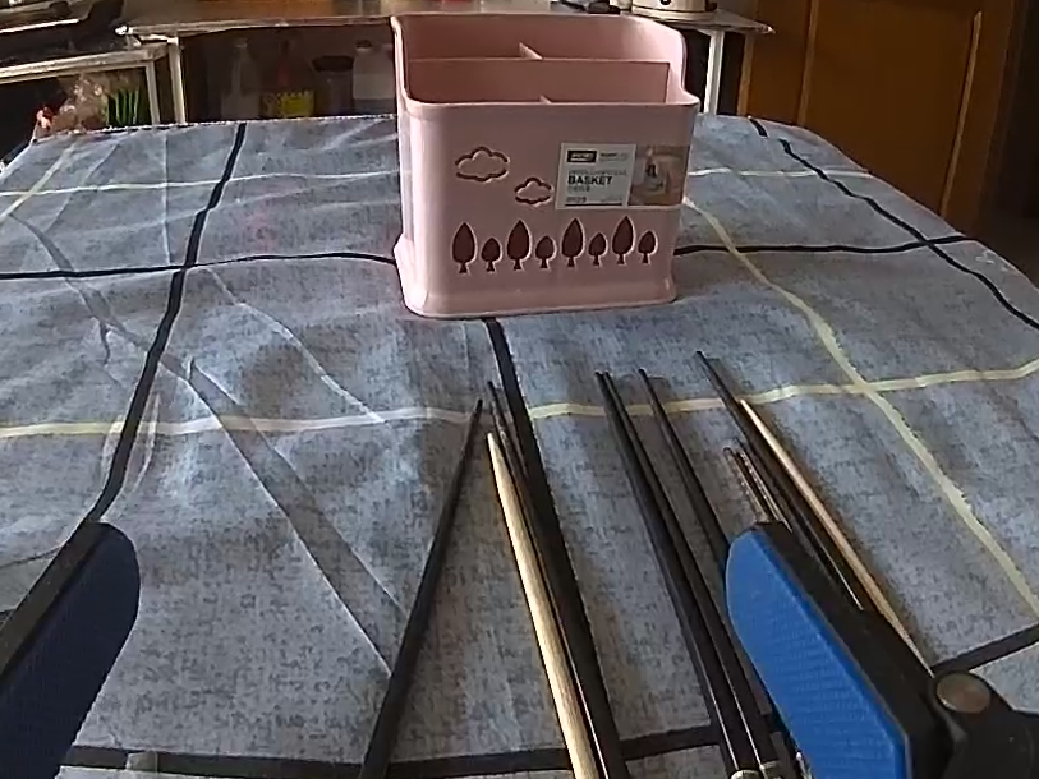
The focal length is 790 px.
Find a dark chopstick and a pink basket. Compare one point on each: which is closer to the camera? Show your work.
Dark chopstick: at (717, 669), depth ≈ 20.8 cm
Pink basket: at (547, 133), depth ≈ 36.3 cm
Comparison: 20.8 < 36.3
Answer: dark chopstick
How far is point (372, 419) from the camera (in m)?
0.319
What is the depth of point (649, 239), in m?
0.403
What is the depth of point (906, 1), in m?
1.439
